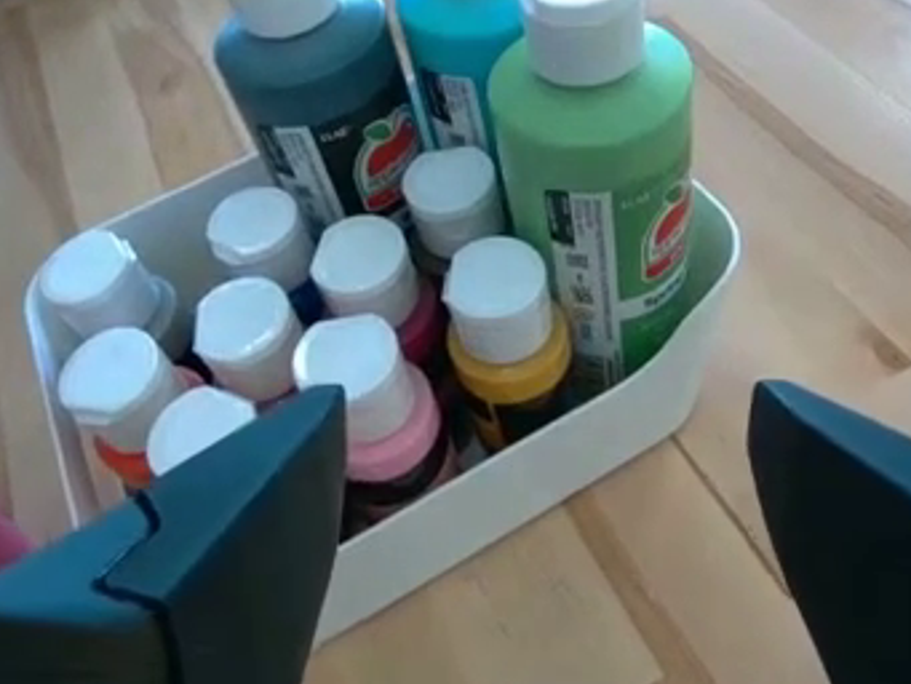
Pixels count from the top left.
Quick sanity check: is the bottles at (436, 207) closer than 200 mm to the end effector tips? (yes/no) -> Yes
